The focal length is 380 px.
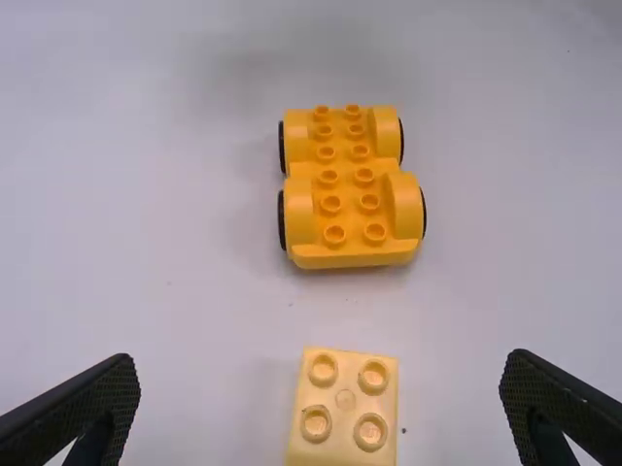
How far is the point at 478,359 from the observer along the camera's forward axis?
5.69 inches

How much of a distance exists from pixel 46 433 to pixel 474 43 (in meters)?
0.332

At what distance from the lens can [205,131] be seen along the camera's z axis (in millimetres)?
228

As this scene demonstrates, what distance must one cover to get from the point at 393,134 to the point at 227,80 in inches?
5.50

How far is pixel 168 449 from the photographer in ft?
0.417

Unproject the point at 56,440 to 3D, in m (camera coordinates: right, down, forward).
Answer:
(-0.047, 0.036, 0.067)

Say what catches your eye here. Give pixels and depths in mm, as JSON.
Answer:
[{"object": "block", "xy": [343, 407], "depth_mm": 117}]

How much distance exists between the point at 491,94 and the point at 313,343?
0.204 meters

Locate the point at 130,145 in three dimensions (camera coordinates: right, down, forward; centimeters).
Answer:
(-11.1, -5.4, 22.1)

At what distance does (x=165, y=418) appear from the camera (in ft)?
0.437

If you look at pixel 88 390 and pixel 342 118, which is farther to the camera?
pixel 342 118

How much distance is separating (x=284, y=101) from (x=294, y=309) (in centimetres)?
14.7

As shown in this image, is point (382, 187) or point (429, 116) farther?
point (429, 116)

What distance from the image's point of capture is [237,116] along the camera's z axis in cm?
23.6

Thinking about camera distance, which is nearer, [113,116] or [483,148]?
[483,148]

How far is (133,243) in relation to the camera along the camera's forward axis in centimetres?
17.9

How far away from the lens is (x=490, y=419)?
13.2cm

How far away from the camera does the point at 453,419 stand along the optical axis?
0.132m
